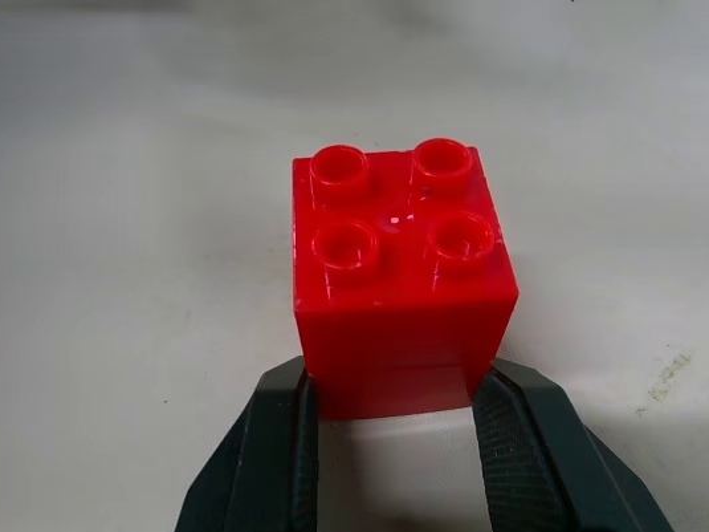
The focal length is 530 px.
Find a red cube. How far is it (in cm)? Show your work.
Location: (406, 291)
Edge pixels: (294, 285), (512, 271)
Size in pixels = √((512 − 294)² + (285 − 271)²) = 218 px
True size ≈ 3.0 cm
Distance from the camera = focal length × true size ÷ size in pixels = 530 × 3.0 ÷ 218 = 7.3 cm
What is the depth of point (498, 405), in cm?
8.1
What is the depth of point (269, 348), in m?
0.11
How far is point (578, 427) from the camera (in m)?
0.07
